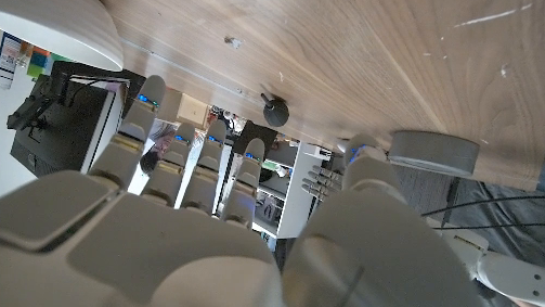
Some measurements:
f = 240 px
Q: I want to know how far the surface at column 496, row 33 is from the camera. I need it in cm. No need to be exact. Return JSON.
A: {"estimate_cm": 20}
Q: Now determine: the surface at column 52, row 138 or the surface at column 61, row 20, which is farther from the camera? Return JSON.
A: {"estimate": "surface at column 52, row 138"}
Q: Along the viewing direction, how far away is the surface at column 190, row 93 (cm)? No need to be exact. Return JSON.
A: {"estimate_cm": 71}
Q: Looking at this photo, what's the depth of the surface at column 215, row 48 (cm)? No need to be exact. Return JSON.
A: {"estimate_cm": 33}
Q: what depth is the surface at column 452, row 153 at
I need it in cm. No need to be exact. Return JSON.
A: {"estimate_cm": 47}
